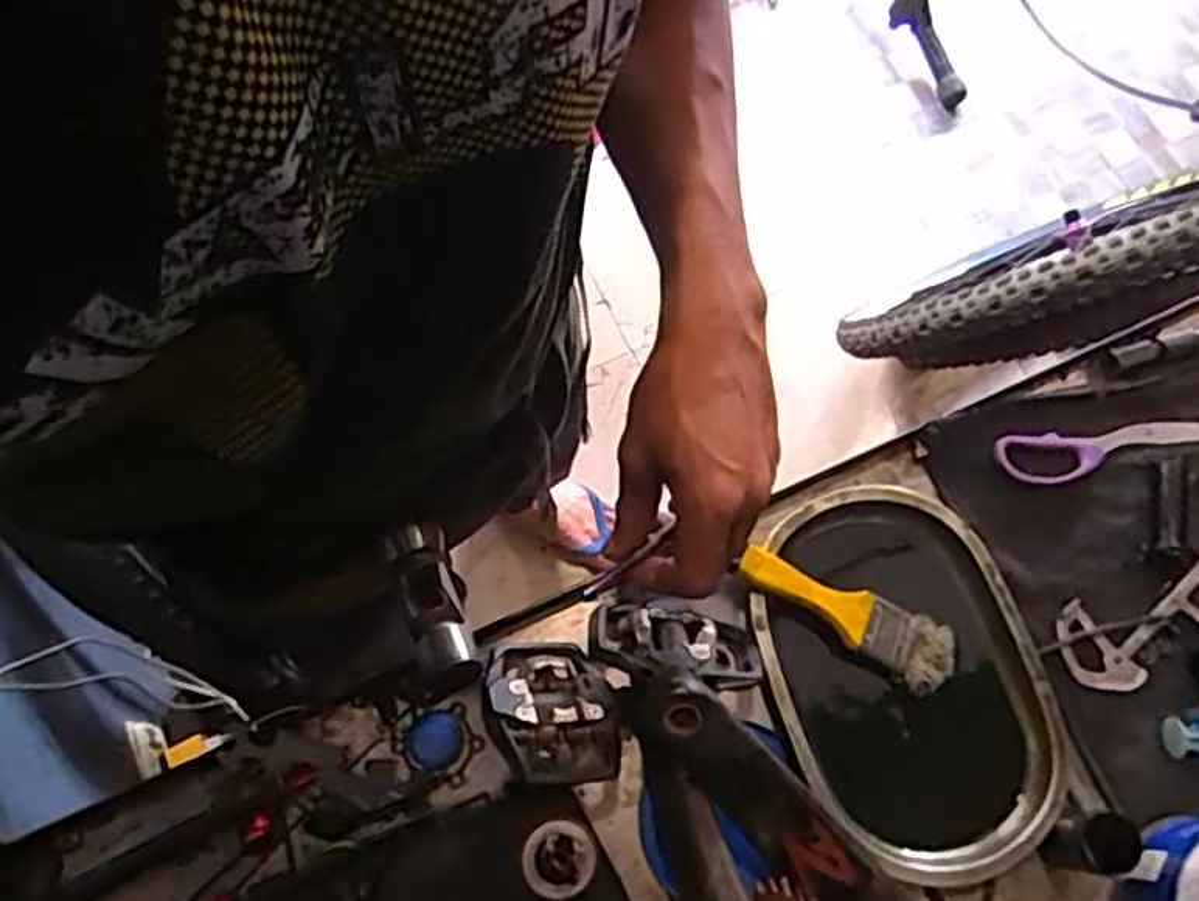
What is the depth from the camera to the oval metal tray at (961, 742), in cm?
55.1
